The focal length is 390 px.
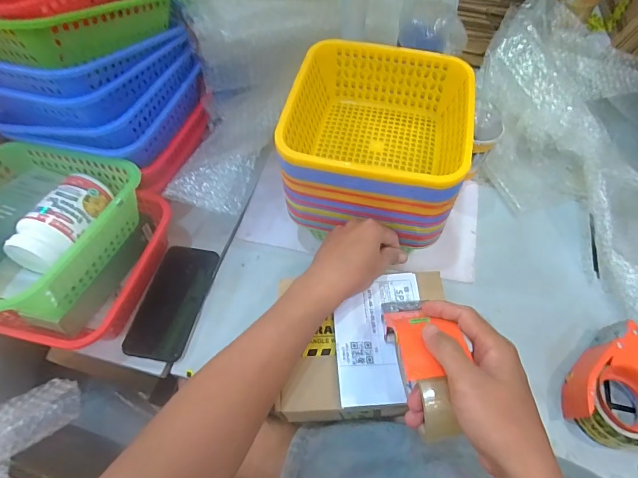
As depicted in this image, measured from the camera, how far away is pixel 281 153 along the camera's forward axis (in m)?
0.45

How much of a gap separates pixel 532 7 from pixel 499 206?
16.38 inches

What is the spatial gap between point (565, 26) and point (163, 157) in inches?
31.53

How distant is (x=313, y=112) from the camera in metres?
0.54

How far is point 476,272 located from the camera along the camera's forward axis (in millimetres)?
595

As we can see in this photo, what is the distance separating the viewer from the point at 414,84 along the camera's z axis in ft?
1.81

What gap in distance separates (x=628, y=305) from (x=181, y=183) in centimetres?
65.4

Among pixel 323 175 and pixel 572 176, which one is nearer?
pixel 323 175

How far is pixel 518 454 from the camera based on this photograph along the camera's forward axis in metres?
0.26

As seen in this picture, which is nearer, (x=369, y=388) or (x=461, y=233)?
(x=369, y=388)

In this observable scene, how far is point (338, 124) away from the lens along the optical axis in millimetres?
568

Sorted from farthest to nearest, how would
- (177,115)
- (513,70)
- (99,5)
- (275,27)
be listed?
1. (513,70)
2. (177,115)
3. (275,27)
4. (99,5)

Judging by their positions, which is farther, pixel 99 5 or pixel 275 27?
pixel 275 27

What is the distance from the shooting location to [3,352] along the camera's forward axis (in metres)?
1.04

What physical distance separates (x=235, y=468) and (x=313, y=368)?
0.400 feet

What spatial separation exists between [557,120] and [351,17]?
39.2 cm

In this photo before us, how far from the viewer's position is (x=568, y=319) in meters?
0.55

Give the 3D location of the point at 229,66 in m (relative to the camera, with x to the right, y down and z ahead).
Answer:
(-0.121, -0.237, 0.553)

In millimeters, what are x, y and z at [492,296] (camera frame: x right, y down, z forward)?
(268, 88, 580)

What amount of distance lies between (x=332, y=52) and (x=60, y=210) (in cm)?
40.5

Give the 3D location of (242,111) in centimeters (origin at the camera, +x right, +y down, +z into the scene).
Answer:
(-11.5, -19.7, 61.7)

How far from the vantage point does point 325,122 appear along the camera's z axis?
22.41 inches

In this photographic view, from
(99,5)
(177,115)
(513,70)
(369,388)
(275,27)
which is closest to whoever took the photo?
(369,388)
